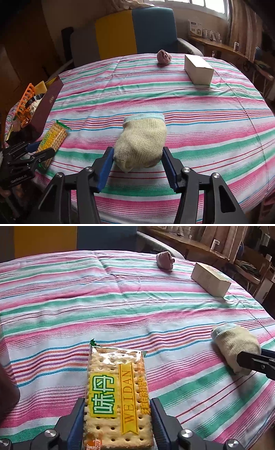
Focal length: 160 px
Depth of the spot at pixel x=213, y=353 minus depth of the spot at pixel x=74, y=445? Give it in meters. Number only.
Answer:
0.141
Depth of the spot at pixel x=221, y=285 minus depth of the spot at pixel x=84, y=320? Give it in meters. Number only.
Answer:
0.152
Depth of the spot at pixel x=205, y=289 minus depth of the spot at pixel x=145, y=441? Give it in meters. Number only.
Answer:
0.298
Say whether the spot at pixel x=166, y=423 is located less than 0.2 meters from the camera that shot this.
Answer:
yes
